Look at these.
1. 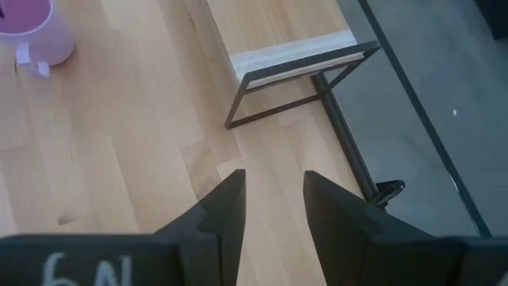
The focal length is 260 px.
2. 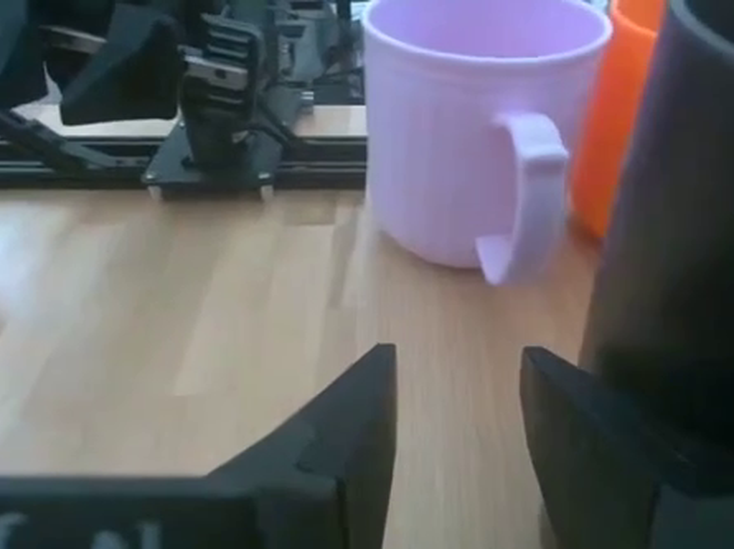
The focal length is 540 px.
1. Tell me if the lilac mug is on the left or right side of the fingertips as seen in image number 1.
left
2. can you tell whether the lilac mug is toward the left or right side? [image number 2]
right
